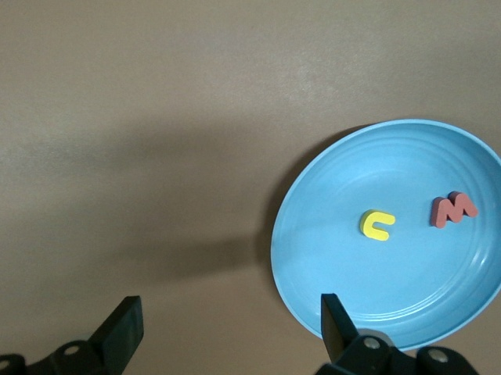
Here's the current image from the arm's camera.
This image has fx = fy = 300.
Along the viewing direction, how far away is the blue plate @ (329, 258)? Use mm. 255
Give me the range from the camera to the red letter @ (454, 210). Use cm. 24
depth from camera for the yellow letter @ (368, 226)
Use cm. 24
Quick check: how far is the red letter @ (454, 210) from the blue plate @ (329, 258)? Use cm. 11
